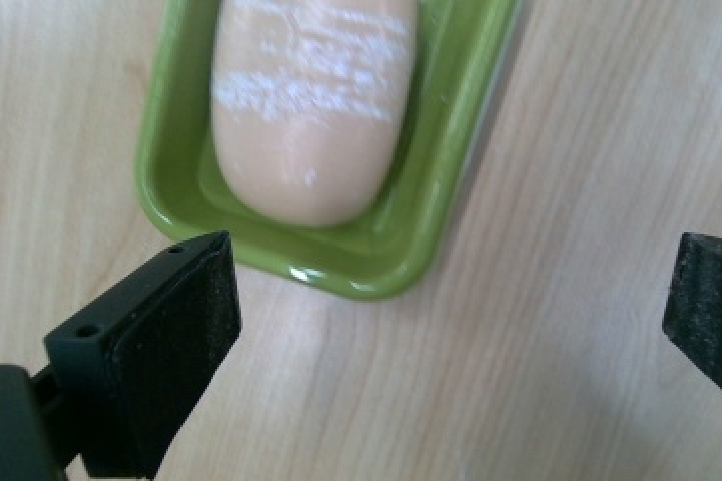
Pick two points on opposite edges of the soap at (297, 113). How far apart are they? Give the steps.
Physical size ≈ 5.9 cm
Edges: (211, 113), (404, 113)
Size in pixels = 404 − 211 = 193 px
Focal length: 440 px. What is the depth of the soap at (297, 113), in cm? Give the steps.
Distance from the camera = focal length × physical size / size in pixels = 440 × 5.9 / 193 = 13.5 cm
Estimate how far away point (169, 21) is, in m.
0.119
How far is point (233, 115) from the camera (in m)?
0.129
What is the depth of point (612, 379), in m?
0.163
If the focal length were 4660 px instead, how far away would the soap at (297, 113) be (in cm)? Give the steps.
Distance from the camera = focal length × physical size / size in pixels = 4660 × 5.9 / 193 = 142.5 cm
